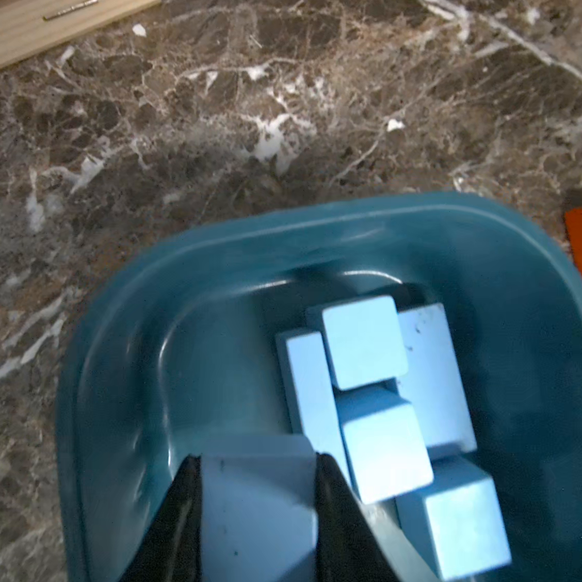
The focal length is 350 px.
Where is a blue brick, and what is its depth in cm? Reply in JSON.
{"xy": [359, 325], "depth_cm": 13.5}
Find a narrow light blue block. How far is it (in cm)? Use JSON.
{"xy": [449, 514], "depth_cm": 13.3}
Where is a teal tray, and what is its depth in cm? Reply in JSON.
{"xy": [171, 366], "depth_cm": 15.6}
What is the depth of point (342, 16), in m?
0.182
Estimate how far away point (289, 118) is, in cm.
17.5
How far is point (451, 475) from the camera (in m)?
0.141
